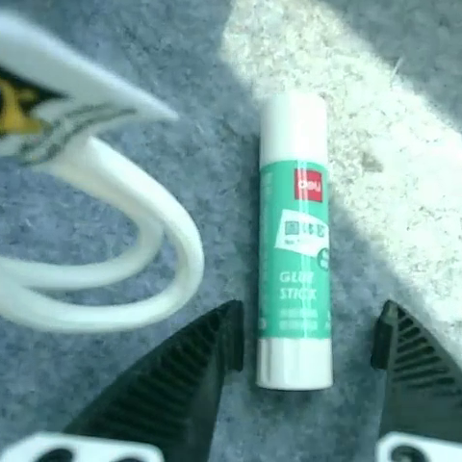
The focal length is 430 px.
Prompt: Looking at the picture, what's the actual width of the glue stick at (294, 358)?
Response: 1.9 cm

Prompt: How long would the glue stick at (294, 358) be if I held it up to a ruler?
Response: 8.2 cm

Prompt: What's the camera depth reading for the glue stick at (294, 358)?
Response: 10.8 cm

